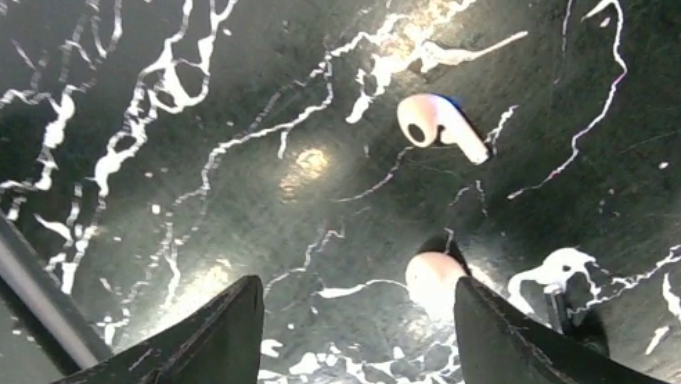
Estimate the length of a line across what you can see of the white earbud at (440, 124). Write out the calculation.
Physical size ≈ 2.6 cm
Endpoints: (397, 112), (476, 135)
Size in the image = sqrt((476 - 397)^2 + (135 - 112)^2) = 82 px
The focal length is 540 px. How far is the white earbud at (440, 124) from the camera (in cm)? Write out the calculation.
Distance = focal length * physical size / size in the image = 540 * 2.6 / 82 = 17.1 cm
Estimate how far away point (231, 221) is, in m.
0.22
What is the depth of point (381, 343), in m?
0.21
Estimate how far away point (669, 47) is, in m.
0.15
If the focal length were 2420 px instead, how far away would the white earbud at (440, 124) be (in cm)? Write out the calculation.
Distance = focal length * physical size / size in the image = 2420 * 2.6 / 82 = 76.7 cm
